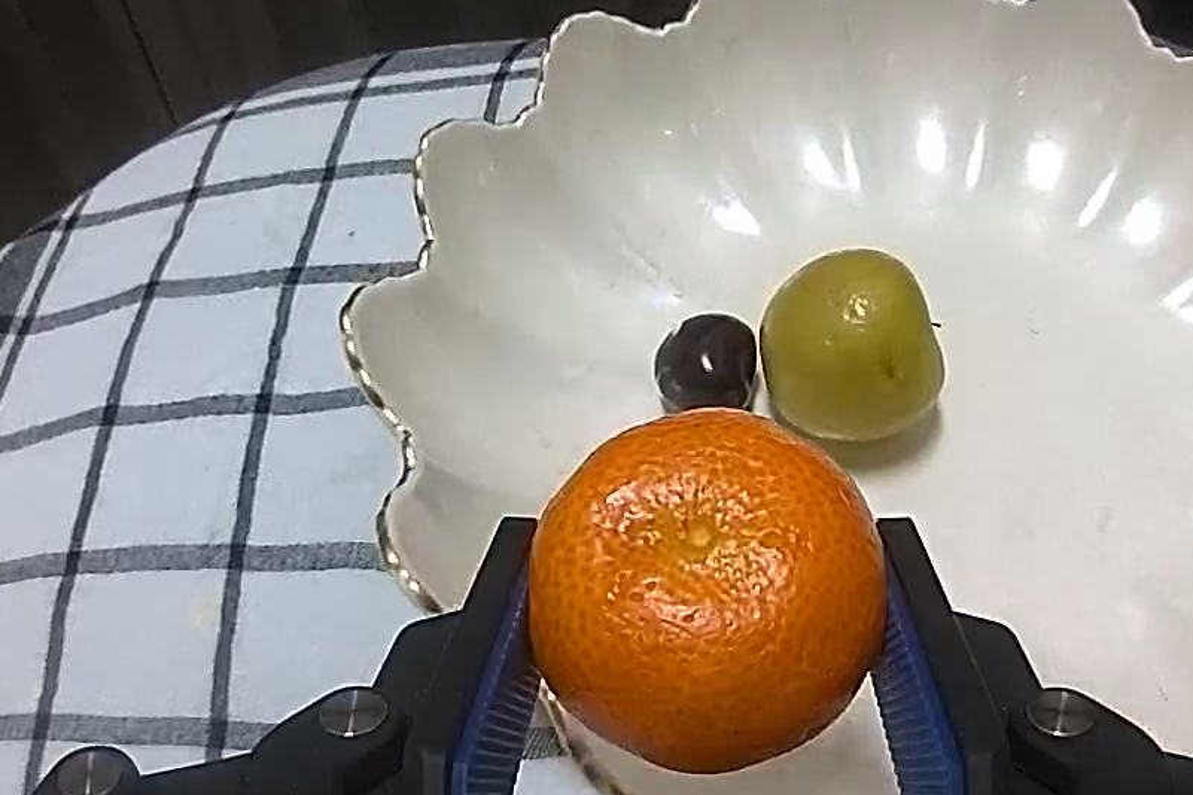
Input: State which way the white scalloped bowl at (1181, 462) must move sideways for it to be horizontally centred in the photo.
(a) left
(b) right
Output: a
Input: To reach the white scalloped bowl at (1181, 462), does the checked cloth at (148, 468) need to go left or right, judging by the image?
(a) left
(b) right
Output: b
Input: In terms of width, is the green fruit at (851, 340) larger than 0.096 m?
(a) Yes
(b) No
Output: b
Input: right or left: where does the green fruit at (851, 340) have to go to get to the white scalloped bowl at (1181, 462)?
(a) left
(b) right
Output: b
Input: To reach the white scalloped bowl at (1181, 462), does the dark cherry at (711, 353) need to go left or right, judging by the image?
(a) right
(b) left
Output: a
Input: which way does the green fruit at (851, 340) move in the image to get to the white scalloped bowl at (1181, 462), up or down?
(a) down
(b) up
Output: a
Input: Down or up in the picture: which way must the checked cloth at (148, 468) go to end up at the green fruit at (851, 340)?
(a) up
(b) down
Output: a
